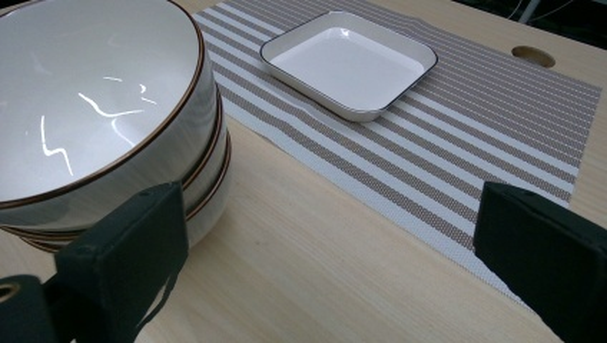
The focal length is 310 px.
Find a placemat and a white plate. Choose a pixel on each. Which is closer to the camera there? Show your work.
Placemat: at (490, 122), depth ≈ 29.7 cm
White plate: at (344, 60), depth ≈ 34.6 cm
Compare the depths: 29.7 < 34.6
Closer to the camera: placemat
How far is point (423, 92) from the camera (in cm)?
32.0
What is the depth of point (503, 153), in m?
0.272
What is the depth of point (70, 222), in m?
0.108
